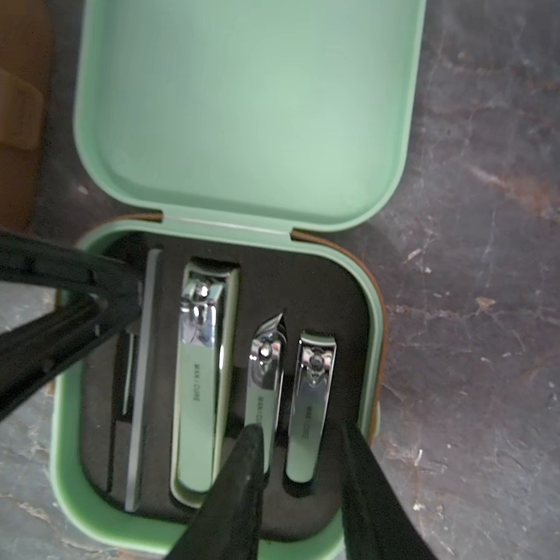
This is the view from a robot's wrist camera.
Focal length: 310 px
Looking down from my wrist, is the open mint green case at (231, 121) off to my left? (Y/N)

Y

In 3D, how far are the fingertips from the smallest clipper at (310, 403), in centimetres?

roughly 2.4 centimetres

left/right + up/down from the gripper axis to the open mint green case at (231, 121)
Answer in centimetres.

2.7 centimetres to the left, 8.3 centimetres up

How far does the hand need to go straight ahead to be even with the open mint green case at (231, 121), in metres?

roughly 0.064 metres

